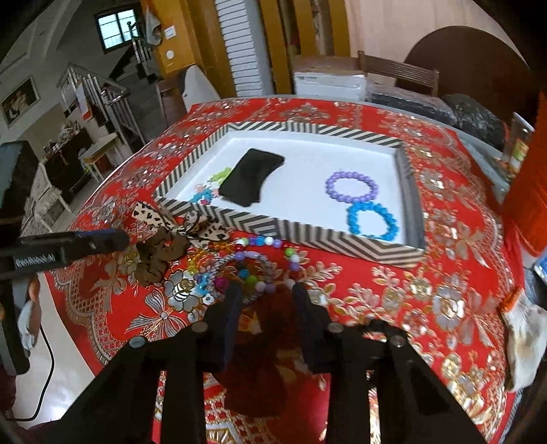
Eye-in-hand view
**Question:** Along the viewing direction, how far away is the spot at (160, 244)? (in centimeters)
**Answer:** About 21.9 centimeters.

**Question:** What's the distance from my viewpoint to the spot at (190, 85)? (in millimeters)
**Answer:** Estimated at 954 millimeters.

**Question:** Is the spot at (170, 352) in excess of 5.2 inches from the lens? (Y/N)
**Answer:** N

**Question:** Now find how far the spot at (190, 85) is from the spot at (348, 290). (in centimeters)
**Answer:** My estimate is 131.5 centimeters.

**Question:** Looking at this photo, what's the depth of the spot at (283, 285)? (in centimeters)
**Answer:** 18.9 centimeters from the camera.

